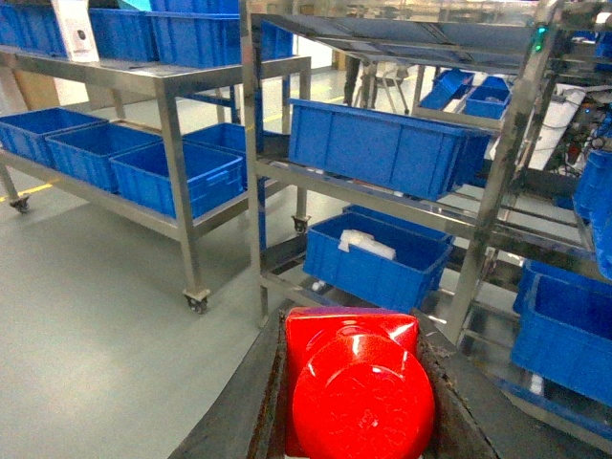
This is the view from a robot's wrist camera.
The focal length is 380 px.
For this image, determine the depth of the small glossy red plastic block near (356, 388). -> 0.069 metres or so.
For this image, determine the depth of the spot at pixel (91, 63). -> 1.345 metres or so.
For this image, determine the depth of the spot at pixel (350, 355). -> 0.075 metres or so.
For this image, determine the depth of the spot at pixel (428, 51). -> 1.057 metres or so.
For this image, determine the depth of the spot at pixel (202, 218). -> 1.422 metres or so.
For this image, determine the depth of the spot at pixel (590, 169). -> 1.024 metres or so.
